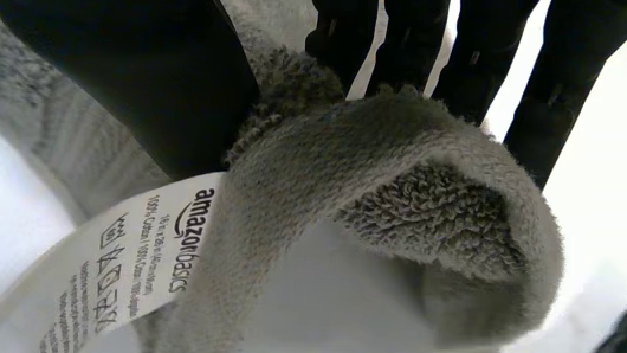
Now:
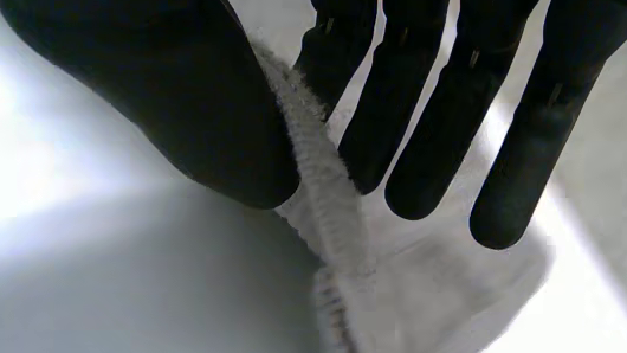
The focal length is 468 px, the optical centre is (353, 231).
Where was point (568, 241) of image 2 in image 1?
out of view
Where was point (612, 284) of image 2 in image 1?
out of view
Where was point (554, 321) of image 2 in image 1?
out of view
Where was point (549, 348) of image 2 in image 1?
out of view
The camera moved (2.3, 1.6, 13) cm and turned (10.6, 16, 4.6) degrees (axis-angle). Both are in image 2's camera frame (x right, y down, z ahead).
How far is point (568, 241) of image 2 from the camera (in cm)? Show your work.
Same point in image 1: out of view, so can't triangulate
Estimated depth: about 50.4 cm
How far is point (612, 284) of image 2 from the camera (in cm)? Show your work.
Same point in image 1: out of view, so can't triangulate
Estimated depth: about 53.0 cm
